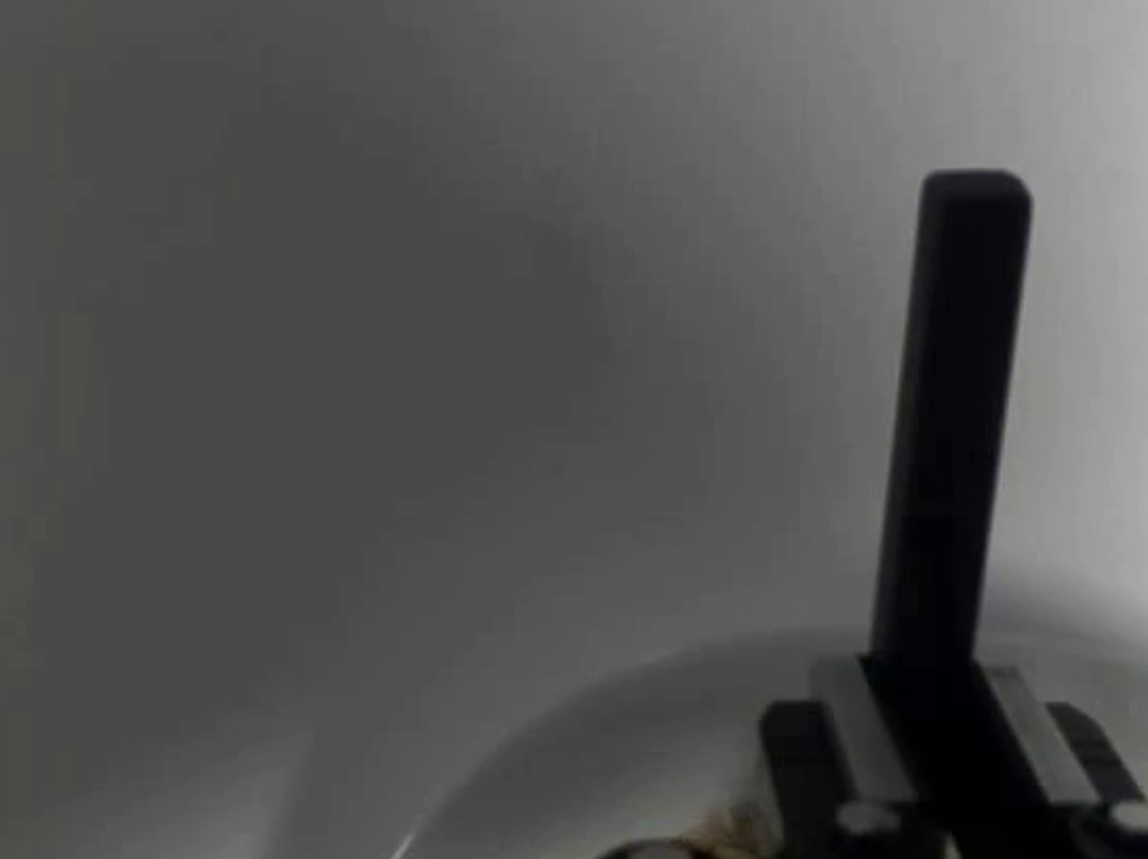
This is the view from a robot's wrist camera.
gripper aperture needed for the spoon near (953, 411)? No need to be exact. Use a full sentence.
The width of the spoon near (953, 411) is 1 cm.

